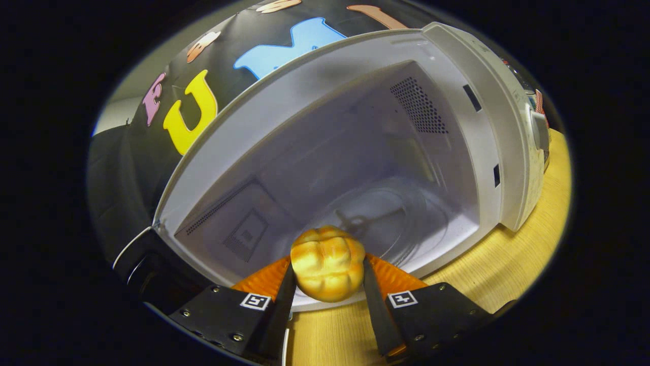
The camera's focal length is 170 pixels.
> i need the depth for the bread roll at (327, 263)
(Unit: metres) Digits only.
0.106
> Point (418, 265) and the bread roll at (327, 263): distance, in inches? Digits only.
3.6
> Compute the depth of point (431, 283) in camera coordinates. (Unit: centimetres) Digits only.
11.7
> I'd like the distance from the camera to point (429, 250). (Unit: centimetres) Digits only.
13.4
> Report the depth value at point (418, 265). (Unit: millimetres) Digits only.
127
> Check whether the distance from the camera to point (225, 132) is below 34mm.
no
